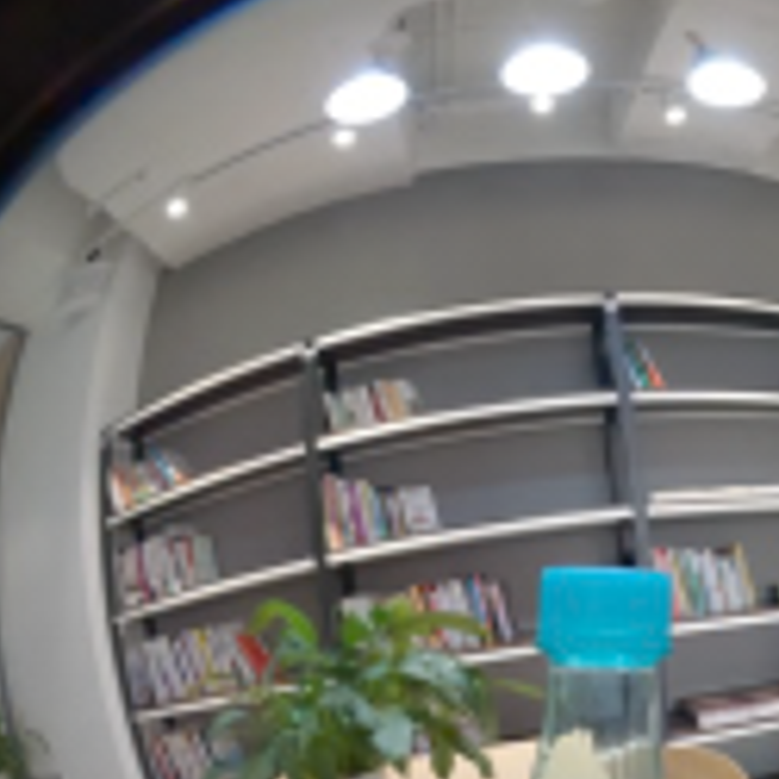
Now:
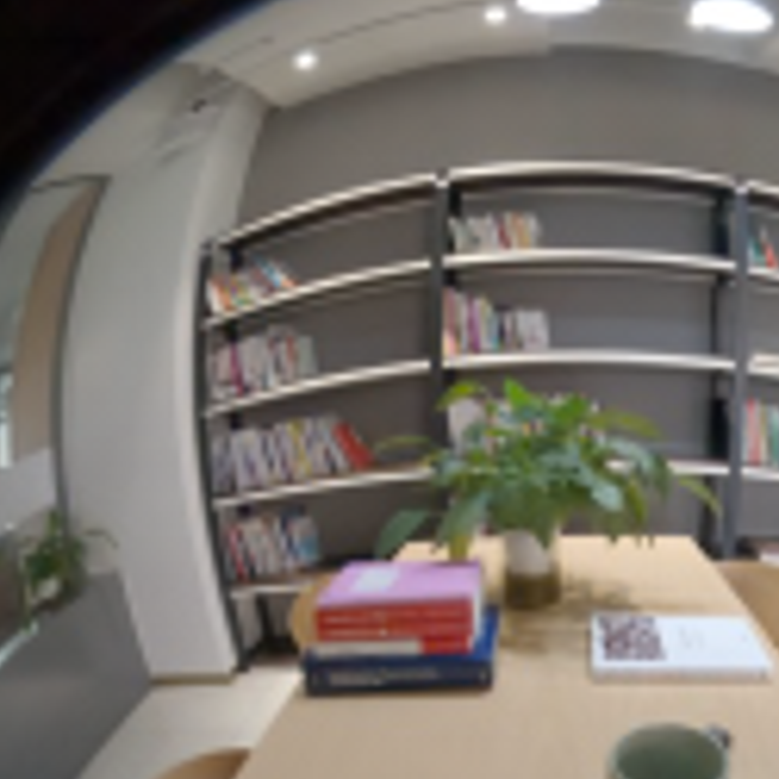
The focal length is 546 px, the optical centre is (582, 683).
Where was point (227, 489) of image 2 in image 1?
[146, 700]
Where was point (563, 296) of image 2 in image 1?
[451, 464]
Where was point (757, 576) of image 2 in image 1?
[670, 762]
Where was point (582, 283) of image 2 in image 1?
[467, 450]
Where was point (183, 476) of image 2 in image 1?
[102, 687]
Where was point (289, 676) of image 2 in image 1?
out of view
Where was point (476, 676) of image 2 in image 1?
out of view
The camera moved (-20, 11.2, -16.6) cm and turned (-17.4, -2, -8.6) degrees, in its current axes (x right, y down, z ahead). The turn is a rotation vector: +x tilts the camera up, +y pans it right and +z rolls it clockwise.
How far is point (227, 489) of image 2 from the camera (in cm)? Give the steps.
Match in image 1: (146, 700)
Lens distortion: too large to triangulate
Depth ≈ 190.6 cm
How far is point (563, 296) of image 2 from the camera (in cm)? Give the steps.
Match in image 1: (451, 464)
Lens distortion: too large to triangulate
Depth ≈ 175.3 cm
